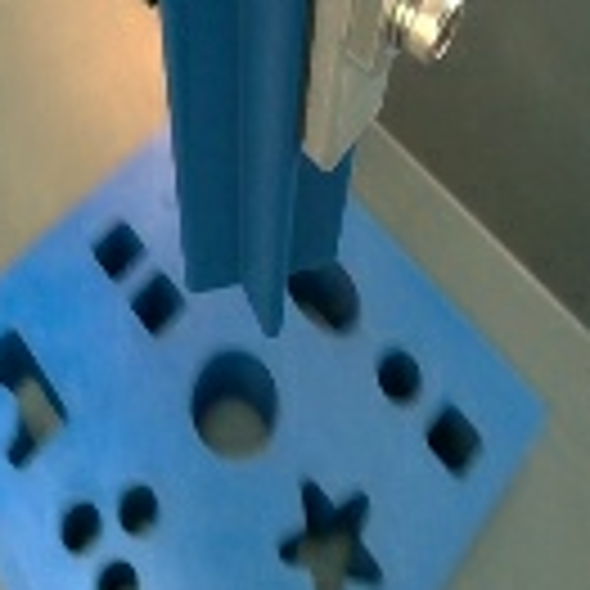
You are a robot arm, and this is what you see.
Q: Compute the depth of pixel 2,380 in camera coordinates. [centimeters] Return JSON.
A: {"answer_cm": 36.7}
Q: Estimate the camera's range to pixel 475,222. [centimeters] Return JSON.
A: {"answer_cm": 47.1}
Q: Compute the depth of pixel 398,60 in camera coordinates. [centimeters] Return JSON.
A: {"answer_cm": 45.1}
Q: Need the farther of pixel 236,11 and pixel 484,439 from the camera. Return JSON.
A: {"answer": "pixel 484,439"}
